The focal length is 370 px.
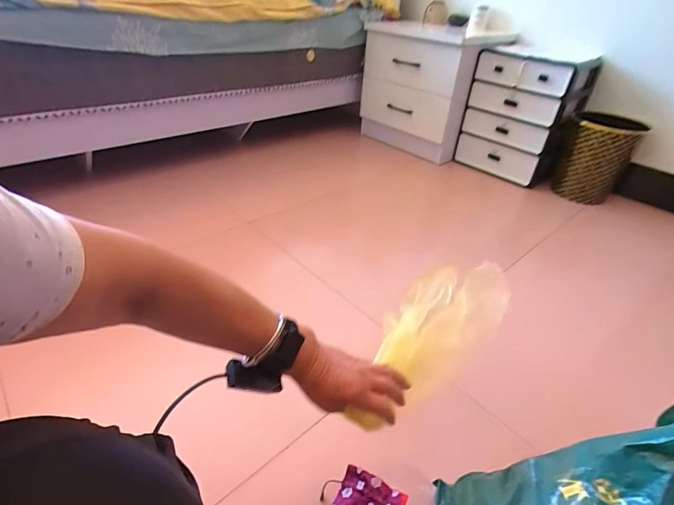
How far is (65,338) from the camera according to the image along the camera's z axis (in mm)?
343

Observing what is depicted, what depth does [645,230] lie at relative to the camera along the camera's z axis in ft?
3.942

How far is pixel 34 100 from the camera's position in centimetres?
94.9

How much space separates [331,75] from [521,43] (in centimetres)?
69.7

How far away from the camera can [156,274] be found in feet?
1.089

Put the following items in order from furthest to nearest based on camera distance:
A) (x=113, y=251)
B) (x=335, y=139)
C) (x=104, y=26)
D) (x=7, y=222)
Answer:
(x=335, y=139), (x=104, y=26), (x=113, y=251), (x=7, y=222)

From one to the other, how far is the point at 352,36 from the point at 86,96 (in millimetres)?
935

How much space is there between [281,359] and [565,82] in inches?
47.66

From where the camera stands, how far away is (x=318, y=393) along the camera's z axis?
1.451 ft

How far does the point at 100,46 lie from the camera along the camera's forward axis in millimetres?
976

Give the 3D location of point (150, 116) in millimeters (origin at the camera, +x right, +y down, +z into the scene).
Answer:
(-579, -423, 1165)

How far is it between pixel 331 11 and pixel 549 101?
2.560 feet

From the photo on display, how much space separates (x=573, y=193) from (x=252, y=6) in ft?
3.895

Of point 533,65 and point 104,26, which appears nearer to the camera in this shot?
point 104,26

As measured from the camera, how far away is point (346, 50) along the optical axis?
1.473 m

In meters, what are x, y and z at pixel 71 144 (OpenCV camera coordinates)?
(-0.750, -0.306, 1.060)

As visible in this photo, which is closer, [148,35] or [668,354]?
[148,35]

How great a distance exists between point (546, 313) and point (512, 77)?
0.789m

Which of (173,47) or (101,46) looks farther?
(173,47)

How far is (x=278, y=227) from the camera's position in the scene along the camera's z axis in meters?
1.104

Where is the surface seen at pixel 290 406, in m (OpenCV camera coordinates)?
(-0.070, 0.235, 0.573)

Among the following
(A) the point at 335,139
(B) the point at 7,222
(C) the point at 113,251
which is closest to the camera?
(B) the point at 7,222

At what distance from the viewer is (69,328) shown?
0.969 feet
